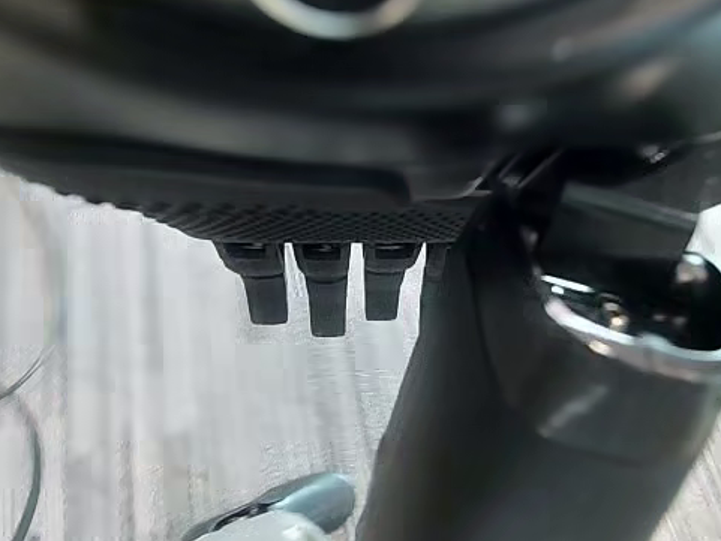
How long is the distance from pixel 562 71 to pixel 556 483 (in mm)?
59

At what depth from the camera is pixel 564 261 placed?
0.229 feet

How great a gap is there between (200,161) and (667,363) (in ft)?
0.229

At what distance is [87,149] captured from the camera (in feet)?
0.206

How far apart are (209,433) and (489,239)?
0.586 metres

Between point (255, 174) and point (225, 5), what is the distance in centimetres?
2.1

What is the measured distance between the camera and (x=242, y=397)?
594 mm

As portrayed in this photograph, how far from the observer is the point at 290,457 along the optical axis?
1.886 ft

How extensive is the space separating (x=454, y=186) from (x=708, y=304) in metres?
0.042

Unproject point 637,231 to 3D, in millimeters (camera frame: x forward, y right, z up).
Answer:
(68, 42, 6)

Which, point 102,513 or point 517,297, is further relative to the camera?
point 102,513

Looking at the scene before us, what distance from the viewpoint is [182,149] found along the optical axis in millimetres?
63

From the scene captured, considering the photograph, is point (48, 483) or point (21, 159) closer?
point (21, 159)

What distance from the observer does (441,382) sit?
0.260 ft

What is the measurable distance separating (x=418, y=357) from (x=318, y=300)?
0.064 meters

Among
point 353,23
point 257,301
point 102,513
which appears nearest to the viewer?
point 353,23

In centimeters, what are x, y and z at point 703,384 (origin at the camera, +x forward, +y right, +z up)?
(6.1, 4.8, -1.6)

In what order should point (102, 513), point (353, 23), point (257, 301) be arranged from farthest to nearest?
point (102, 513) > point (257, 301) > point (353, 23)

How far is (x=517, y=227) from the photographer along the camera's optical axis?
7.0cm

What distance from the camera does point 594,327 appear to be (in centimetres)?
6.3

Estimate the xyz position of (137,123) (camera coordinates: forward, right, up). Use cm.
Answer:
(6.0, -2.8, 1.9)

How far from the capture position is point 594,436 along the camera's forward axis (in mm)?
65

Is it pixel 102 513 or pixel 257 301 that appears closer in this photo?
pixel 257 301
